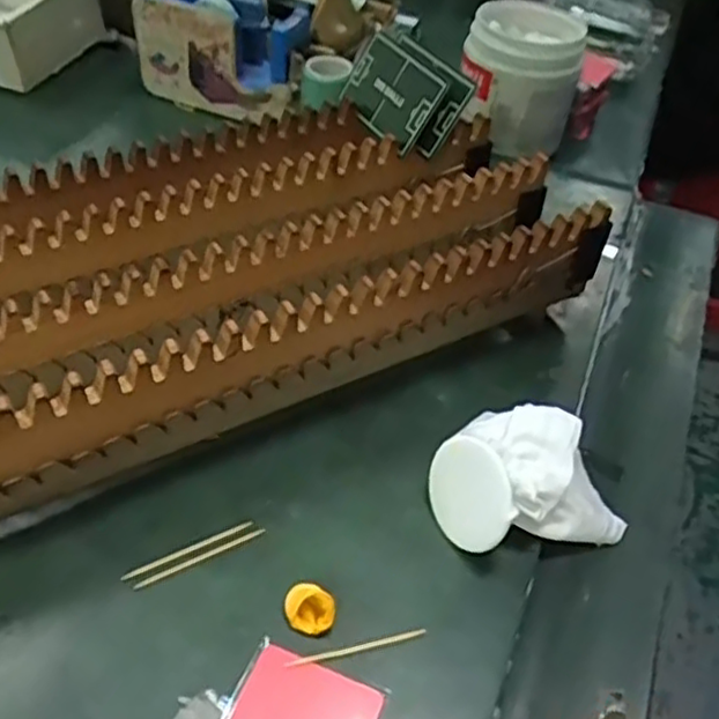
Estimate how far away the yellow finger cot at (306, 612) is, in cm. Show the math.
Endpoints: (309, 582), (309, 636)
Real size ≈ 2.3 cm
Apparent size = 636 - 582 = 54 px
Focal length ≈ 770 px
Distance from the camera = focal length × real size / apparent size = 770 × 2.3 / 54 = 32.8 cm
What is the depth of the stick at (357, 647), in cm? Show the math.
Endpoints: (286, 665), (426, 632)
Real size ≈ 6.1 cm
Apparent size = √((426 - 286)² + (665 - 632)²) = 144 px
Distance from the camera = focal length × real size / apparent size = 770 × 6.1 / 144 = 32.6 cm
